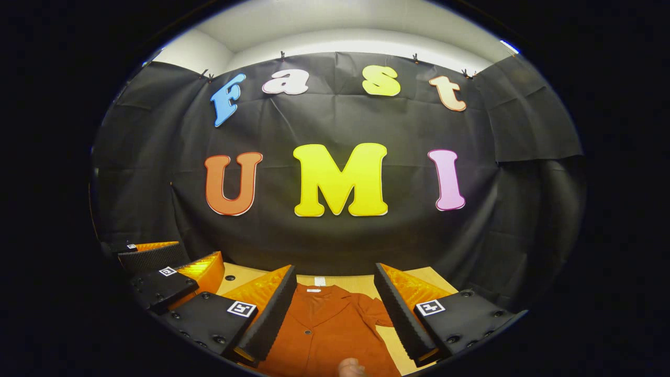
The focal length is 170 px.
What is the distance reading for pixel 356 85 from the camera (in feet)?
2.193

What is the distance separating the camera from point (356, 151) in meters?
0.641

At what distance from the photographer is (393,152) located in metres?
0.653

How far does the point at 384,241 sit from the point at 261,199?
547 millimetres

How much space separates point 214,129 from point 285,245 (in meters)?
0.708

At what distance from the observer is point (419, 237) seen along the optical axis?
66.5 centimetres

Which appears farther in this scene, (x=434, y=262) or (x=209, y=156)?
(x=434, y=262)

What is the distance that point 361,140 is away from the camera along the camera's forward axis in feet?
2.136

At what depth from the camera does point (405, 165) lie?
0.650 metres

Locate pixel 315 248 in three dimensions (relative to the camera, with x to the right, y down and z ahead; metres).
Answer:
(-0.084, 0.260, 0.653)

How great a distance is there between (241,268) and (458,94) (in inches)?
65.89

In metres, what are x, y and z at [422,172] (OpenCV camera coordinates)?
(0.371, -0.100, 0.651)

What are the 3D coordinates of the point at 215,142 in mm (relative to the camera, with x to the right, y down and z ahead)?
(-563, -266, 610)

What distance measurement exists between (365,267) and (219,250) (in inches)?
29.59

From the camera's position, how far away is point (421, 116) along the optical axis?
0.673m

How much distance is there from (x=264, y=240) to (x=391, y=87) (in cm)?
103.3

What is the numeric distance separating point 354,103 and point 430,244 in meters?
0.826

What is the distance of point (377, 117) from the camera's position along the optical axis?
665 mm

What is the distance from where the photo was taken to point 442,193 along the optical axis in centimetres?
64.6
